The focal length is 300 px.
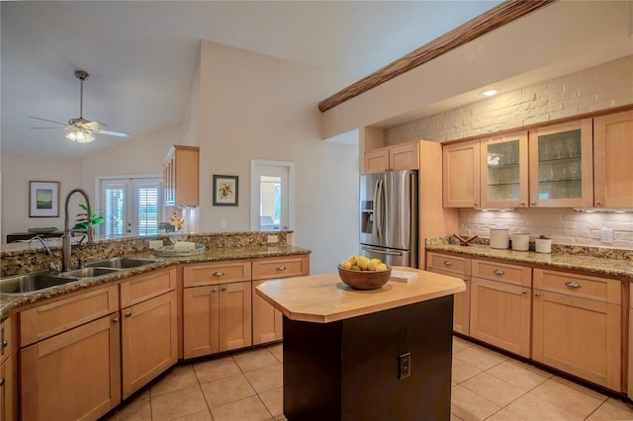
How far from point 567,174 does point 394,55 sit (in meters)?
3.07

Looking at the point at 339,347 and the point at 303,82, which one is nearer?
the point at 339,347

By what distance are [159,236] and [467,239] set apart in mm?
3369

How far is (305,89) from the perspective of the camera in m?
4.99

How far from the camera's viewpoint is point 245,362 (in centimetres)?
268

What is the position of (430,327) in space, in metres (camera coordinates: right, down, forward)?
(0.64, 0.66, 1.71)

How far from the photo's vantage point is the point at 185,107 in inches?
235

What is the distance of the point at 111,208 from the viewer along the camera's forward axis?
6812 mm

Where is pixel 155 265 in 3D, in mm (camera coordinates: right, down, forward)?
(-1208, 413, 2289)

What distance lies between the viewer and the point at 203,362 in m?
2.68

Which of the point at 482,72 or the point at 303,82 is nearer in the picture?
the point at 482,72

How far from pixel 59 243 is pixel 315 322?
6.73 feet

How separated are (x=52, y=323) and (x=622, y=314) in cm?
353

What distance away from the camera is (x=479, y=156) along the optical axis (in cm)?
334

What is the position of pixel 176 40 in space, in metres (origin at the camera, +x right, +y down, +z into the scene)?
(-1.79, -2.18, 3.89)

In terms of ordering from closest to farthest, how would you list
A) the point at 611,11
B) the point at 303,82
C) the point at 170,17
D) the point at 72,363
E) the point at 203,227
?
the point at 72,363
the point at 611,11
the point at 170,17
the point at 203,227
the point at 303,82

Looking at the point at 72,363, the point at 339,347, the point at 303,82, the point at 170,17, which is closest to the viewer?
the point at 339,347

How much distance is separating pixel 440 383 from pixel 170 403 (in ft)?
5.88

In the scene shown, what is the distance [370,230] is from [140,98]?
438 cm

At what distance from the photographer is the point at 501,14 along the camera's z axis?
2613 millimetres

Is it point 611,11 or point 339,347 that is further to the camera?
point 611,11

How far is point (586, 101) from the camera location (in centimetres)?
256

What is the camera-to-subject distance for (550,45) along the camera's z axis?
241 centimetres
